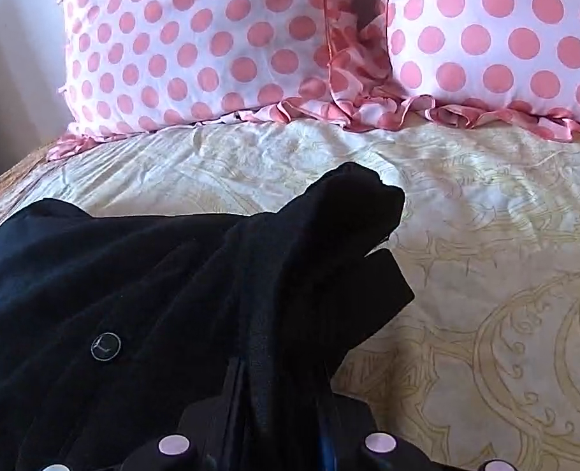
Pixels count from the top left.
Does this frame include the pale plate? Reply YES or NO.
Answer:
NO.
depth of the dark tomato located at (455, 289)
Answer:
Not in the image.
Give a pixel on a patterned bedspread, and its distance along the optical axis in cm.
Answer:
(565, 303), 15.1 centimeters
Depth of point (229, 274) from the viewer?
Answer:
About 17.6 centimeters.
